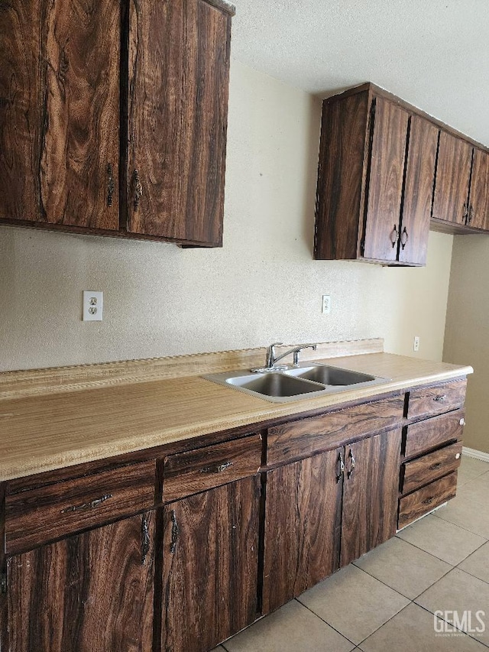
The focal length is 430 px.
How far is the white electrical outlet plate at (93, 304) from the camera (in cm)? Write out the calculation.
Edge pixels: (92, 291), (92, 321)
Real size ≈ 12.1 cm
Size in pixels = 321 - 291 = 30 px
Depth = focal length × real size / size in pixels = 430 × 12.1 / 30 = 173.4 cm
